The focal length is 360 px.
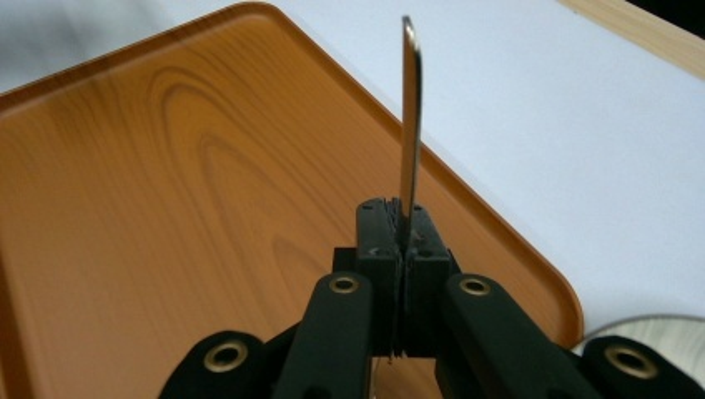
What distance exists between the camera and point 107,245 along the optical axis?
227 mm

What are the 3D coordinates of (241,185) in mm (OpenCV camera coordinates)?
(-75, -10, 248)

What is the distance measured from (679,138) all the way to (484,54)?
157mm

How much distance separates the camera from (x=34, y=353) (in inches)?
7.68

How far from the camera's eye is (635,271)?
0.695 ft

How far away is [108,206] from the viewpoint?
24.1cm

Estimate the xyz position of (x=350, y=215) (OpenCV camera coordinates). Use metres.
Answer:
(-0.001, 0.010, 0.233)

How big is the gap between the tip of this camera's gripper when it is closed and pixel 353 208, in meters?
0.123

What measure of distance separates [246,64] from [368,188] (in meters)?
0.164

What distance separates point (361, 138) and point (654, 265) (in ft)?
0.652

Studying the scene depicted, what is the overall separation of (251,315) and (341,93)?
179 mm

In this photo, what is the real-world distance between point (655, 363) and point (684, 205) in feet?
0.823

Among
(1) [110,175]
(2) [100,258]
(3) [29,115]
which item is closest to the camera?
(2) [100,258]

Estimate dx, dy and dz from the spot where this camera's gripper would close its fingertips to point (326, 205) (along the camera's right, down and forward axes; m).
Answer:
(-0.025, -0.003, 0.125)

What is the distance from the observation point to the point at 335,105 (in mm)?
283

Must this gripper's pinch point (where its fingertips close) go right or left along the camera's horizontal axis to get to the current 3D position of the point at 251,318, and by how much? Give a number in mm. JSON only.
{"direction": "left", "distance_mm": 65}

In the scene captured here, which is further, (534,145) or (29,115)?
(29,115)

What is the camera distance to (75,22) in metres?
0.352

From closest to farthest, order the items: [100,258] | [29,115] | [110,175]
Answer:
[100,258] → [110,175] → [29,115]

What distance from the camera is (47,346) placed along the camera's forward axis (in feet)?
0.645

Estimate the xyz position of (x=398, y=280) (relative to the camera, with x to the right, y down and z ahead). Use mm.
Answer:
(10, 17, 78)

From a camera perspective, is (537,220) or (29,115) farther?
(29,115)

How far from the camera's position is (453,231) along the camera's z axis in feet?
0.736

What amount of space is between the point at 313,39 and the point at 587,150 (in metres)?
0.244

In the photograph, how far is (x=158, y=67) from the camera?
313 mm

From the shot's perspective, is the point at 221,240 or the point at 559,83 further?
the point at 559,83

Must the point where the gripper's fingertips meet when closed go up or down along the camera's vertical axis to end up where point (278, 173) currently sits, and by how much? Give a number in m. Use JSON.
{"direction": "up", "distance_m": 0.024}
